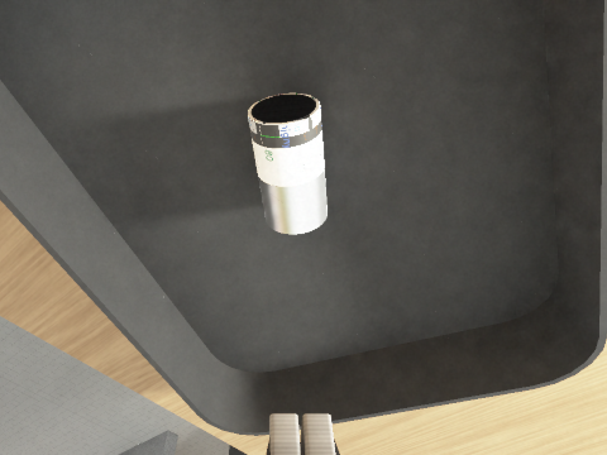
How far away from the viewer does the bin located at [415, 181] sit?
0.260 meters
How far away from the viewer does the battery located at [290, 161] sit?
0.212 meters
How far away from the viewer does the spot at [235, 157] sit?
0.248 meters
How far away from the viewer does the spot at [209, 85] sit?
0.223 meters
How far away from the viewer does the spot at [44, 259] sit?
0.294 meters
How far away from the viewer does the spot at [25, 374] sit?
1.808 meters
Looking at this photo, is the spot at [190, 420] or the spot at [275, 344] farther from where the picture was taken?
the spot at [190, 420]
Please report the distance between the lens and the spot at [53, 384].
1.852 meters
